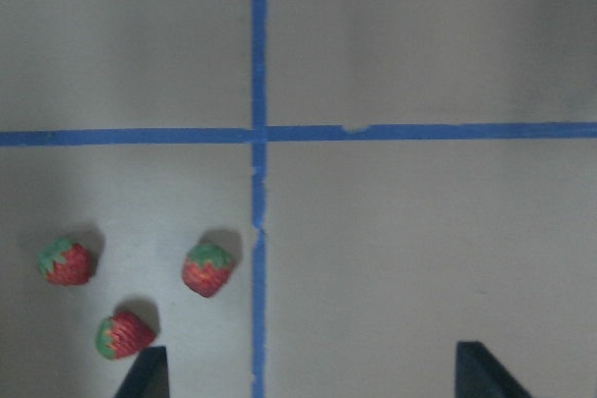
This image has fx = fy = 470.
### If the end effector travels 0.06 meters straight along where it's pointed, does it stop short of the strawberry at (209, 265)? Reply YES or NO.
YES.

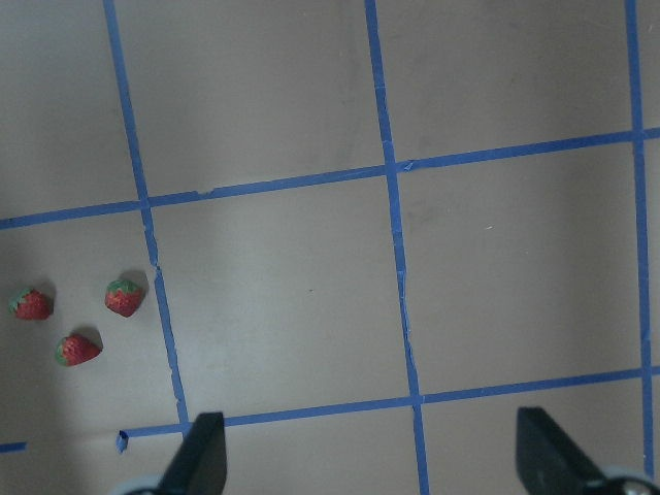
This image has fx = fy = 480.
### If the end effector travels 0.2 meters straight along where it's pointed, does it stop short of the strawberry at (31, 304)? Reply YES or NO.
YES.

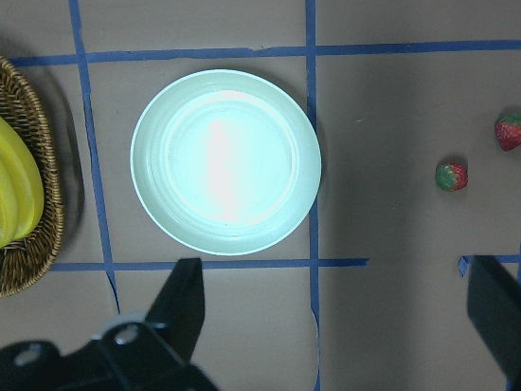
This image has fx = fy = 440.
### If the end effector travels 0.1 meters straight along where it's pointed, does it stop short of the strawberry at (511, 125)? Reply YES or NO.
YES.

